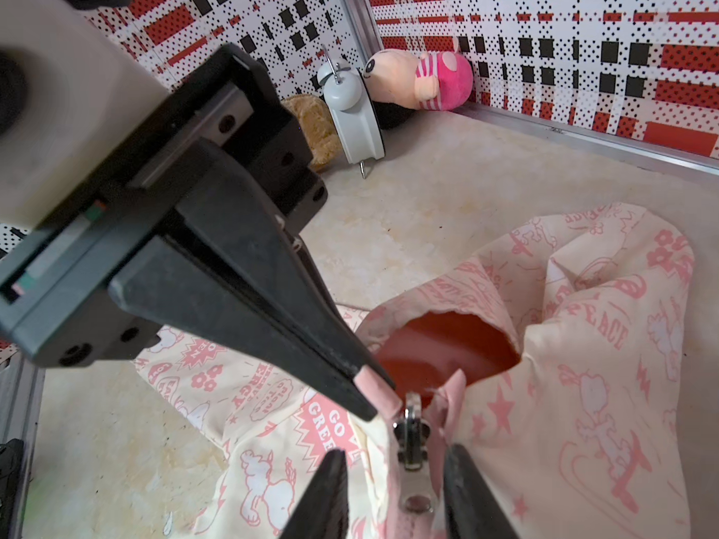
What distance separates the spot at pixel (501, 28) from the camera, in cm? ~46.1 centimeters
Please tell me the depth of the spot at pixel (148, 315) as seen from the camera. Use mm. ~98 millimeters
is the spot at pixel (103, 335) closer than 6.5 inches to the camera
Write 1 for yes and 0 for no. 1
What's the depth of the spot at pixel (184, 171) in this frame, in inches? ~4.0 inches
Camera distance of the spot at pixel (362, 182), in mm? ~527 millimeters
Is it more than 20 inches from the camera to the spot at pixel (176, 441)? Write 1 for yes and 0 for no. 0
